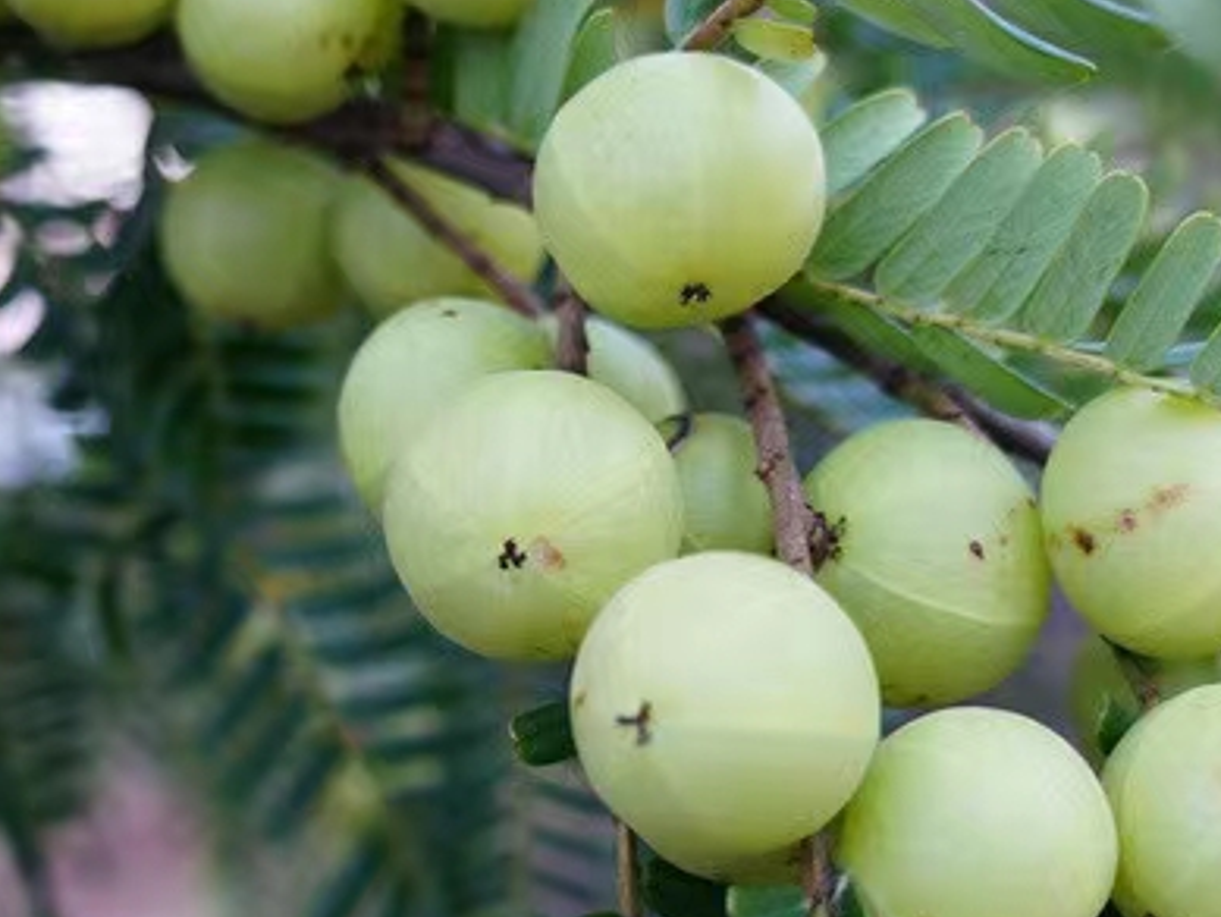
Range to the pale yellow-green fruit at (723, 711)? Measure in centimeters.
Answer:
It's 21.5cm away.
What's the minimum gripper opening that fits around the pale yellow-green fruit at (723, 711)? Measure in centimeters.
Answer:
Something like 2.4cm.
